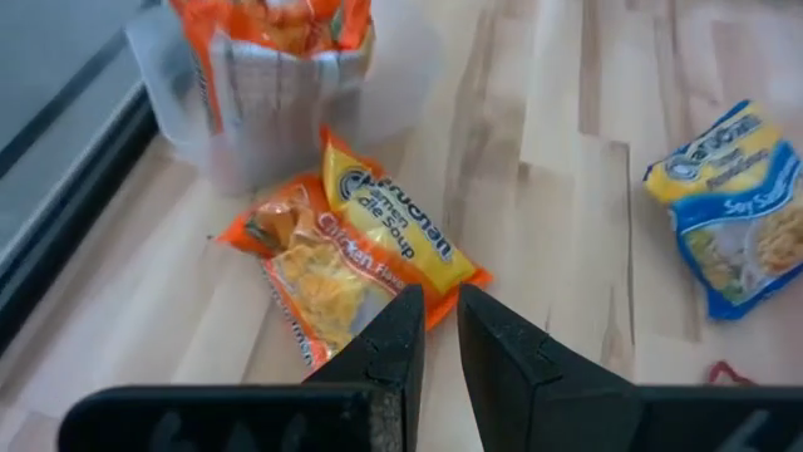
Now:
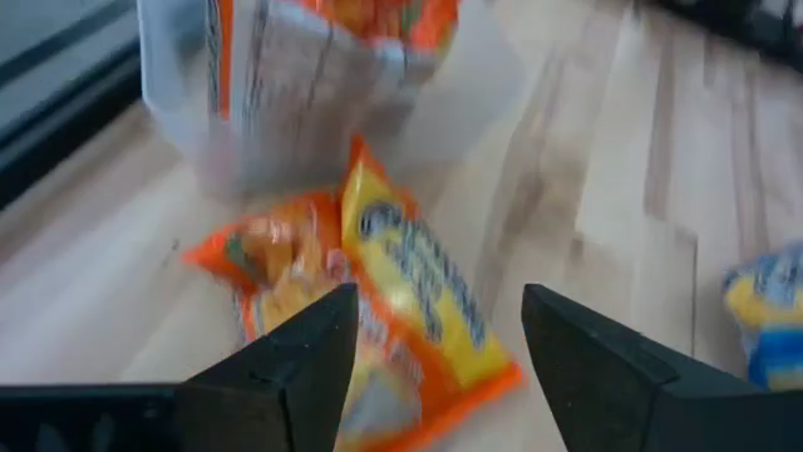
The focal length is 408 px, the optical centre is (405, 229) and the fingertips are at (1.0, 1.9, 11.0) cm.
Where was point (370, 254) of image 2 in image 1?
[350, 210]
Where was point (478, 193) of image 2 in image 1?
[434, 148]
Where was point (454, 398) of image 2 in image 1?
[435, 302]
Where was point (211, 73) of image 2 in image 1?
[204, 104]
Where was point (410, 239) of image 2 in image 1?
[378, 193]
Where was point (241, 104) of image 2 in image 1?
[231, 123]
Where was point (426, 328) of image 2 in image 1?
[401, 254]
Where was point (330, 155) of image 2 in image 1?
[306, 144]
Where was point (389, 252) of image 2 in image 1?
[364, 206]
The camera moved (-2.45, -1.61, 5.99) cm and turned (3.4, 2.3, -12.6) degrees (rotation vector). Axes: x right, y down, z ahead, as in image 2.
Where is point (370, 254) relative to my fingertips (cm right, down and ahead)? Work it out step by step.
Same point in image 1: (350, 210)
Lens distortion: small
With the camera's turn undone = (350, 210) rotated by (-3.4, -2.3, 12.6) degrees = (336, 221)
Shift in x = 336 - 370 = -34 px
Pixels from centre = 336 - 405 = -69 px
Depth = (focal length * move right - pixels from centre * move ahead) / shift = (408 * (-2.45) - (-69) * 5.99) / (-34) = (-999.6 - (-413.31)) / (-34) = -586.29 / (-34) = 17.2 cm
Right of the camera = (x - centre x) * depth / focal length = (370 - 405) * 17.2 / 408 = -1.5 cm
Down from the camera = (y - centre y) * depth / focal length = (254 - 229) * 17.2 / 408 = 1.1 cm
Offset = (right, down, depth) - fingertips = (-1.5, 1.1, 17.2) - (1.0, 1.9, 11.0) = (-2.5, -0.8, 6.2) cm
Between the fingers? no
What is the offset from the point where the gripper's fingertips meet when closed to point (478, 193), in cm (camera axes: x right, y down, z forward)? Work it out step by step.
Same point in image 1: (434, 148)
Lens distortion: small
With the camera's turn undone = (434, 148) rotated by (-3.4, -2.3, 12.6) degrees = (432, 179)
Shift in x = 432 - 478 = -46 px
Pixels from centre = 432 - 405 = 27 px
Depth = (focal length * move right - pixels from centre * move ahead) / shift = (408 * (-2.45) - 27 * 5.99) / (-46) = (-999.6 - 161.73) / (-46) = -1161.33 / (-46) = 25.2 cm
Right of the camera = (x - centre x) * depth / focal length = (478 - 405) * 25.2 / 408 = 4.5 cm
Down from the camera = (y - centre y) * depth / focal length = (193 - 229) * 25.2 / 408 = -2.2 cm
Offset = (right, down, depth) - fingertips = (4.5, -2.2, 25.2) - (1.0, 1.9, 11.0) = (3.5, -4.1, 14.2) cm
Between the fingers? no
